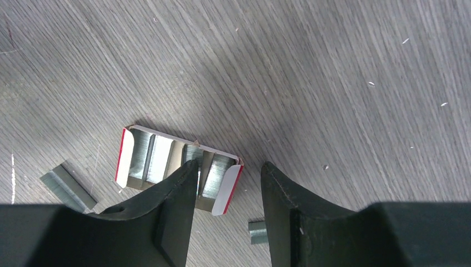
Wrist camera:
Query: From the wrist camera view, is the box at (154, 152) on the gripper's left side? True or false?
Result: true
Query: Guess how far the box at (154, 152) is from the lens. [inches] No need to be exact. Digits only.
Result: 6
